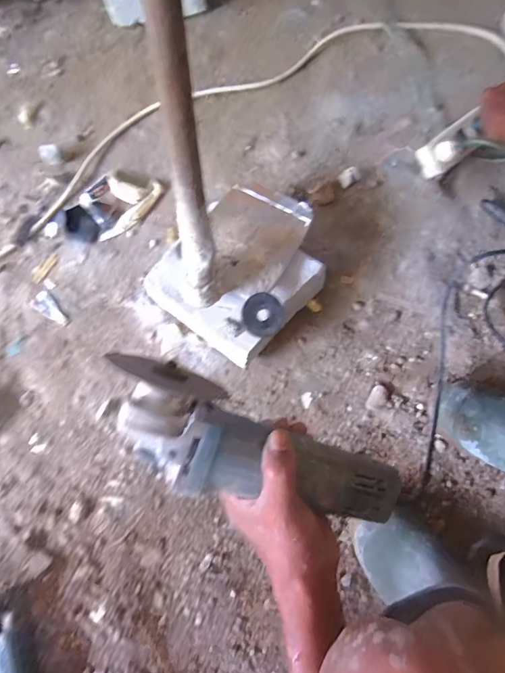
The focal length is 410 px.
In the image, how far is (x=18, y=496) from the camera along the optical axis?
0.654m

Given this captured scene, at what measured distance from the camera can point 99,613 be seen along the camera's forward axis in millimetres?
607

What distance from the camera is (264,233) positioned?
63.8 centimetres

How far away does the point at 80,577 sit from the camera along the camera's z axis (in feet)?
2.044

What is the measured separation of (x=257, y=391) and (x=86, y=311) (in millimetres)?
329

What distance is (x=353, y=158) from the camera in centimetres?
73.8

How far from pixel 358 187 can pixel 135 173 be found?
426 mm

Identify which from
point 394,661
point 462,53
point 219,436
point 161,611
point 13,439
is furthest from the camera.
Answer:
point 462,53

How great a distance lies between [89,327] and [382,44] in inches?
30.59

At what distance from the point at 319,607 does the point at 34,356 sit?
589mm

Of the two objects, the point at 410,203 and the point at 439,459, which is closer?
the point at 439,459

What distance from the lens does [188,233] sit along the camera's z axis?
498 mm

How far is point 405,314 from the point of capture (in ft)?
2.178

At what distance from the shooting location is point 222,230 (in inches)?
25.71

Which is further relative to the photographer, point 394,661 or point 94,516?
point 94,516

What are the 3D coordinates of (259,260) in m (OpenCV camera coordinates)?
(0.011, -0.119, 0.622)

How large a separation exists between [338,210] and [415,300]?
20.7 centimetres

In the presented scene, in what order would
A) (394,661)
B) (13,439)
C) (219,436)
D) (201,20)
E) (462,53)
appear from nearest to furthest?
(394,661), (219,436), (13,439), (462,53), (201,20)

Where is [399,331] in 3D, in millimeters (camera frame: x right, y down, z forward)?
(242, -9, 662)

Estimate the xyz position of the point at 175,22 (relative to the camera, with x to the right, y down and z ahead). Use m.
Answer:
(-0.061, -0.250, 0.312)

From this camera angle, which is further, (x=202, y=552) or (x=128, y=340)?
(x=128, y=340)

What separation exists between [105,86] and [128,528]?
828 millimetres

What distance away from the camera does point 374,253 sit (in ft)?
2.264
